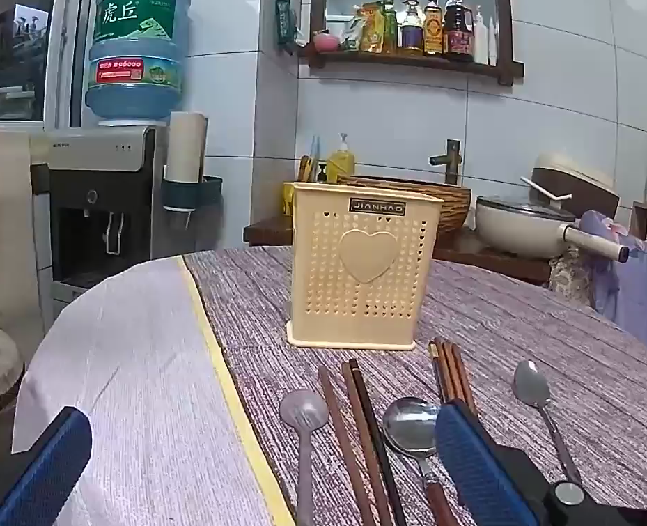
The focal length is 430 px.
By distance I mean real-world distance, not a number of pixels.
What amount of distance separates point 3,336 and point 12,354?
0.241ft

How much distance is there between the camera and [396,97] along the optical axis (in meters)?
1.376

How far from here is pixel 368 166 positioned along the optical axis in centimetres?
144.4

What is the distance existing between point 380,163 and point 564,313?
95.3cm

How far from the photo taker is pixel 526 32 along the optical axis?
1.229 m

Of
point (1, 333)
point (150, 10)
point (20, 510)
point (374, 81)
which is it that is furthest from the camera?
point (374, 81)

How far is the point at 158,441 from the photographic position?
0.245 meters

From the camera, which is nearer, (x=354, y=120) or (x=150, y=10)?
(x=150, y=10)

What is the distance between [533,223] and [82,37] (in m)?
1.312

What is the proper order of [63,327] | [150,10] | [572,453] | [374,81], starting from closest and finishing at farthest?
[572,453]
[63,327]
[150,10]
[374,81]

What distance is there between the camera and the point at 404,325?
42.4 centimetres

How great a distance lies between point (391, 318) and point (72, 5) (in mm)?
1224

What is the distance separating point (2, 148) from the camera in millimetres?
784

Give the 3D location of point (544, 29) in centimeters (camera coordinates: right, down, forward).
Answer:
(81.7, -82.5, 121.1)

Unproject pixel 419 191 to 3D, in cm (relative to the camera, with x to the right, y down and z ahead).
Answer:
(23.5, -17.3, 101.2)

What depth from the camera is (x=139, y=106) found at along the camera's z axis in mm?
940

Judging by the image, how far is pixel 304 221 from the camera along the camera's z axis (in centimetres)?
38.2

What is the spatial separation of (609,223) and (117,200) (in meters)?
1.222

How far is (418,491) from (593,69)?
62.40 inches

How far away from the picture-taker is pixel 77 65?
991 millimetres

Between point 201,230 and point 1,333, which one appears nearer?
point 1,333

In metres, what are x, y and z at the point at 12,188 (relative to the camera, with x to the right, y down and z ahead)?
(-0.752, -0.196, 0.833)

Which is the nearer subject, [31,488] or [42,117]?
[31,488]
